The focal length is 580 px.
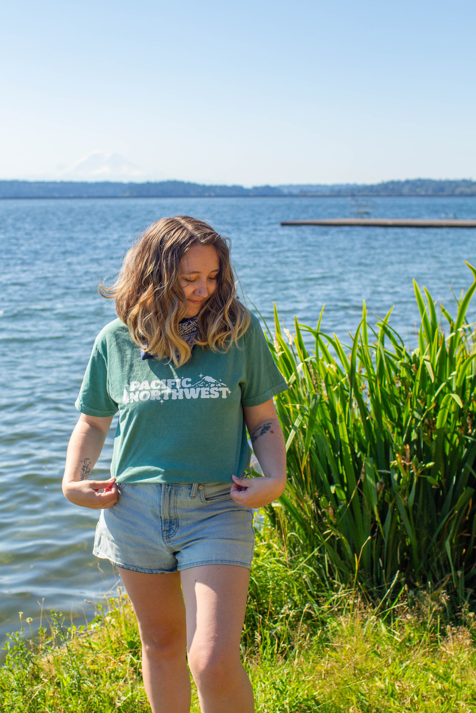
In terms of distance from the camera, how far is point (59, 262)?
82.6 ft

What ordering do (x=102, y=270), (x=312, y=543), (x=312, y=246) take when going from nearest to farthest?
1. (x=312, y=543)
2. (x=102, y=270)
3. (x=312, y=246)

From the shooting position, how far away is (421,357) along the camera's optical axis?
265 cm

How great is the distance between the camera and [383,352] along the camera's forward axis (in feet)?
8.87

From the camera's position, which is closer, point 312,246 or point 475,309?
point 475,309

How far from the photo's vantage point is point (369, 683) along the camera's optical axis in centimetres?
221

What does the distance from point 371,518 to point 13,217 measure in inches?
3302

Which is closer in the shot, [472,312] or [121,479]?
[121,479]

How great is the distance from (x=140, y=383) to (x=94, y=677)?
1.37m

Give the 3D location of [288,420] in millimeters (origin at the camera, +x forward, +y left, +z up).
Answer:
(2816, -245, -311)

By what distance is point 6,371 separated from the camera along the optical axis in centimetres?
908

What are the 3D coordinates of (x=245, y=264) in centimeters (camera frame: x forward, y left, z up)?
(2412, -31, 382)

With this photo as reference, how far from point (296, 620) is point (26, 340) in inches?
372

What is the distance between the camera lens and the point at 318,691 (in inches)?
85.7

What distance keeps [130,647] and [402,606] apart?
1259 millimetres

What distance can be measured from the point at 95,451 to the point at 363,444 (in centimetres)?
138

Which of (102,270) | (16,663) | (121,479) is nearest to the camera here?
(121,479)

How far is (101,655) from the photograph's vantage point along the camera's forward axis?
2605mm

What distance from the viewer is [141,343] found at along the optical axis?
188 cm

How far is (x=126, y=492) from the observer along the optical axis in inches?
72.1

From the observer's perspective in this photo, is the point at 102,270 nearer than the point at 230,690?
No

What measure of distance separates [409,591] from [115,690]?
1333mm

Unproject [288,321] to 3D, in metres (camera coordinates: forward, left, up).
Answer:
(11.92, -1.03, 0.71)
